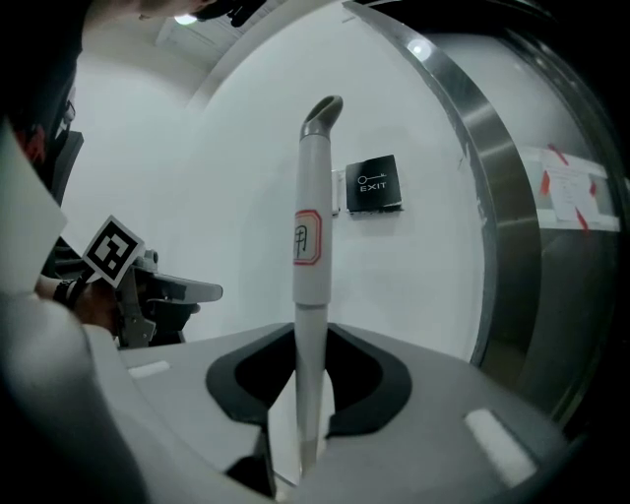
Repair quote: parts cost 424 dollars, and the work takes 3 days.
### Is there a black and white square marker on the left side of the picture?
Yes, there is a black and white square marker on the left.

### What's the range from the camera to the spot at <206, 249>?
21.6 in

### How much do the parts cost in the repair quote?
424 dollars

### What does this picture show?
A gripper holds a white stick with a slanted grey tip in front of a white wall with a small black sign, while another device with a square marker is at the left.

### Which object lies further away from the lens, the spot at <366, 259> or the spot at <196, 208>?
the spot at <196, 208>

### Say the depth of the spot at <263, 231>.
14.0 in

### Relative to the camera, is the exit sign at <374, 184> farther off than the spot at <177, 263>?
no

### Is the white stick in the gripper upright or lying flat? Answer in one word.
Upright

